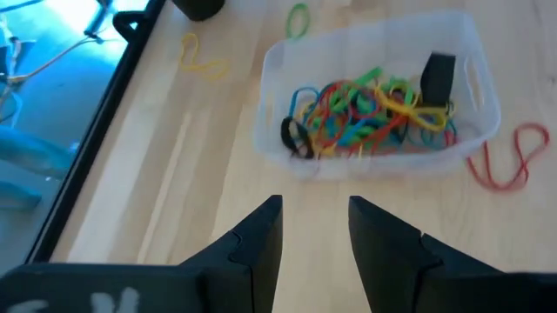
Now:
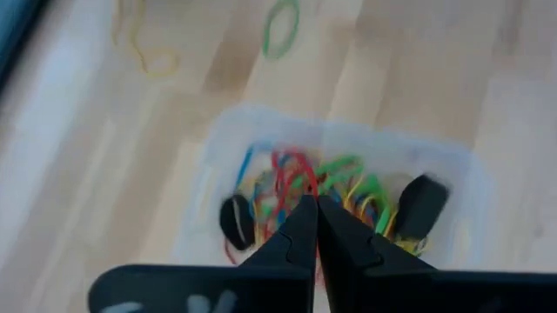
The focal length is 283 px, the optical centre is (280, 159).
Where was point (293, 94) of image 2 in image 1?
[318, 56]
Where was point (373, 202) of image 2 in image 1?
[398, 89]
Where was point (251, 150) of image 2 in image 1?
[296, 94]
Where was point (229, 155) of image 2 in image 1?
[279, 106]
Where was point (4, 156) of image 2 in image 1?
[112, 157]
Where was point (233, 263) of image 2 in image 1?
[299, 177]
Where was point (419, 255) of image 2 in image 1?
[452, 119]
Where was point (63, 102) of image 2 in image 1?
[151, 112]
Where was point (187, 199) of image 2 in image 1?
[253, 144]
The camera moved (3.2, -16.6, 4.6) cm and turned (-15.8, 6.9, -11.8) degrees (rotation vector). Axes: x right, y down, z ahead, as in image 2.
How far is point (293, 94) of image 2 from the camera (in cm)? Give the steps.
Same point in image 1: (318, 56)
Lens distortion: small
Corrected for the turn = (318, 56) rotated by (15.8, -6.9, 11.8) degrees = (319, -34)
Parallax in y = -34 - 94 = -128 px
Pixels from centre = -34 - 159 = -193 px
Depth = (focal length × move down - pixels from centre × move ahead) / parallax = (283 × (-16.6) - (-193) × 4.6) / (-128) = (-4697.8 - (-887.8)) / (-128) = -3810 / (-128) = 29.8 cm
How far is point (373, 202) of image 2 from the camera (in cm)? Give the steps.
Same point in image 1: (398, 89)
Lens distortion: small
Corrected for the turn = (398, 89) rotated by (15.8, -6.9, 11.8) degrees = (390, 29)
Parallax in y = 29 - 202 = -173 px
Pixels from centre = 29 - 159 = -130 px
Depth = (focal length × move down - pixels from centre × move ahead) / parallax = (283 × (-16.6) - (-130) × 4.6) / (-173) = (-4697.8 - (-598)) / (-173) = -4099.8 / (-173) = 23.7 cm
